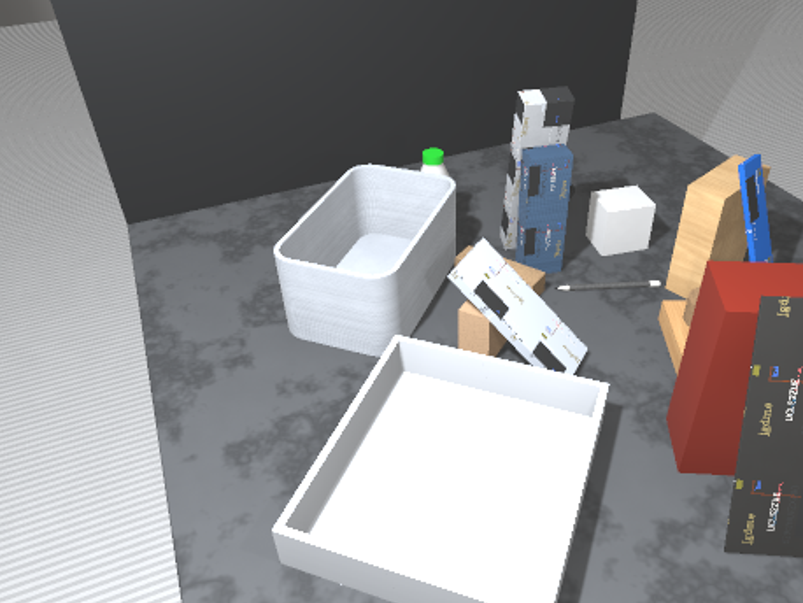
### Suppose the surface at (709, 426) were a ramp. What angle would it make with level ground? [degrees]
90

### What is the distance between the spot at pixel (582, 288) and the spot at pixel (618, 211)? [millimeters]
124

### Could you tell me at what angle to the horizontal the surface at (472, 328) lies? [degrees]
90

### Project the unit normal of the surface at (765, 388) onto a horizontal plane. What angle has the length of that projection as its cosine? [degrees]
22

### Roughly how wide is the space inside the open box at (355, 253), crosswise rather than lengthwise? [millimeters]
149

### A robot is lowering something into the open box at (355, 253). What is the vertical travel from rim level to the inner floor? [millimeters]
115

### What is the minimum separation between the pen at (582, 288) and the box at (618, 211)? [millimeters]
72

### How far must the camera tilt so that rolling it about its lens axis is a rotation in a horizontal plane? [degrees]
52

